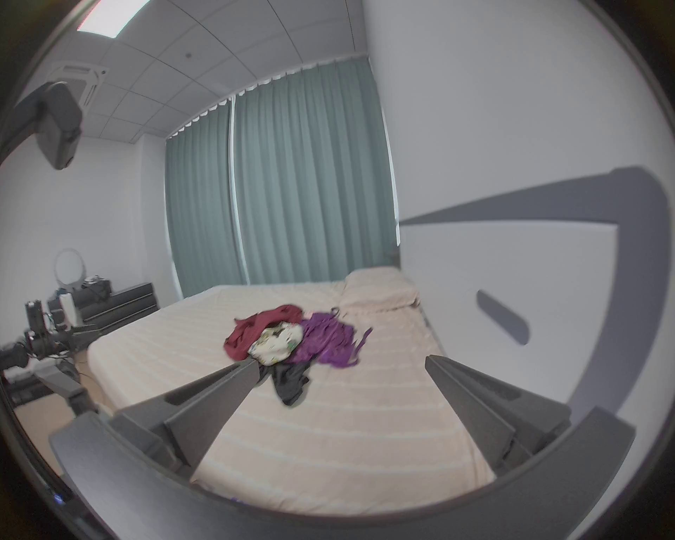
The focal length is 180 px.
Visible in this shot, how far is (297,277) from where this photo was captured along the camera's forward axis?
2.014 meters

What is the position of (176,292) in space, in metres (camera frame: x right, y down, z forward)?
(-2.674, 0.373, 2.408)

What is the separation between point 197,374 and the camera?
50.5 centimetres

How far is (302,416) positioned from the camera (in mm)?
366

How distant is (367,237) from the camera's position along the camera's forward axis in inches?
70.81

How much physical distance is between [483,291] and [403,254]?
984mm

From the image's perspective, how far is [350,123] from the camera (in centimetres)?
153.9

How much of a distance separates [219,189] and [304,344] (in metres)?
2.327

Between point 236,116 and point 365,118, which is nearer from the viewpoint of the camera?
point 365,118

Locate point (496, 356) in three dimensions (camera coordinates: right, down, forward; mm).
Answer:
(283, 153, 238)

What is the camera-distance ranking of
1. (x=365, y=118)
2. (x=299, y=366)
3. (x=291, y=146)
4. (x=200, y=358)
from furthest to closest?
(x=291, y=146)
(x=365, y=118)
(x=200, y=358)
(x=299, y=366)

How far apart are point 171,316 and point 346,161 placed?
6.719ft

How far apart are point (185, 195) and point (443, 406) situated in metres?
3.362

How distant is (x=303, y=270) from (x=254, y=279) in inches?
26.66

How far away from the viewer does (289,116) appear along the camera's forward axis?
1.611 meters

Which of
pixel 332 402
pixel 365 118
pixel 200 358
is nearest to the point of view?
pixel 332 402

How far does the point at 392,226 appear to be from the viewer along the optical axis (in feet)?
5.672

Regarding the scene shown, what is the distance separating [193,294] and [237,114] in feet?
8.889

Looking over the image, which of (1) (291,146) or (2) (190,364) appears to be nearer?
(2) (190,364)

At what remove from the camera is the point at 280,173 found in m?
1.777

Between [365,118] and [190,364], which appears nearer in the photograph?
[190,364]

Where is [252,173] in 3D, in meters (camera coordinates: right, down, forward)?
(-0.977, -1.111, 1.831)

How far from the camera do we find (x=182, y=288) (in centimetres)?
248.9
